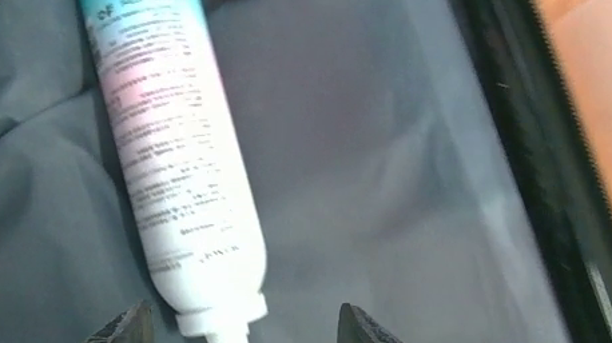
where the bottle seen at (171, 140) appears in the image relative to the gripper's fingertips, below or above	Above.
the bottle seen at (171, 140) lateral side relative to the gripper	Left.
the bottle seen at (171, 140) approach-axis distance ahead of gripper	7 centimeters.
